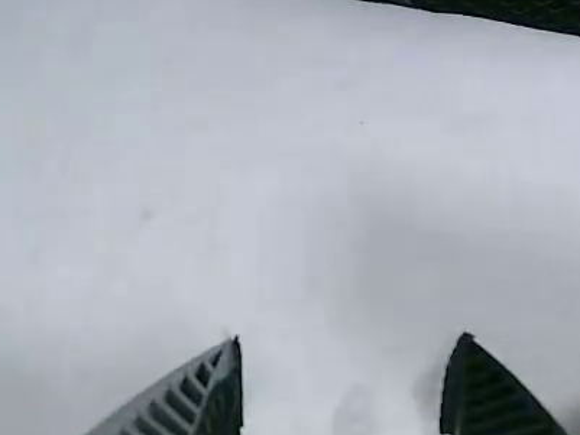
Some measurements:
- Between the point at (308, 393) and the point at (113, 168), what's closest to the camera? Format: JSON
- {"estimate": "point at (308, 393)"}
- Between the point at (376, 169) and the point at (339, 331), what's closest to the camera? Format: JSON
- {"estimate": "point at (339, 331)"}
- Between the point at (90, 12) and the point at (22, 178), what's closest to the camera? Format: JSON
- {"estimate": "point at (22, 178)"}
- How far back from the lens is the point at (187, 279)? (in centimetres) Format: JSON
- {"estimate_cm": 24.2}
- Please compute the straight-line distance between the point at (113, 168) and the point at (308, 393). (in centimetres) Format: JSON
- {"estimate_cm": 12.3}
- how far apart the point at (22, 178) and the point at (376, 169)
(in centimetres) Format: JSON
- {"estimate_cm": 14.7}
